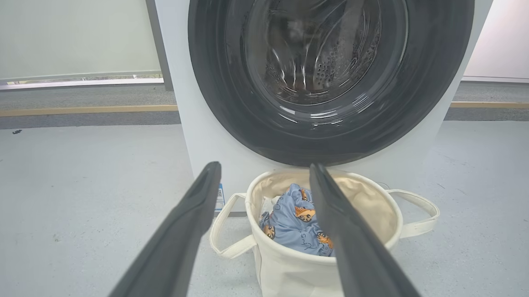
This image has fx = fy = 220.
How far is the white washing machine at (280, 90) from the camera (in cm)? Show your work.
Real span ≈ 60.8 cm
Endpoints: (175, 90), (455, 90)
Span in pixels = 455 - 175 = 280 px
Depth = focal length * real span / span in pixels = 220 * 60.8 / 280 = 47.8 cm
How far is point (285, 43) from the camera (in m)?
0.47
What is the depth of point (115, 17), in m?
1.24
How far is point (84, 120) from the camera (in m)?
1.25
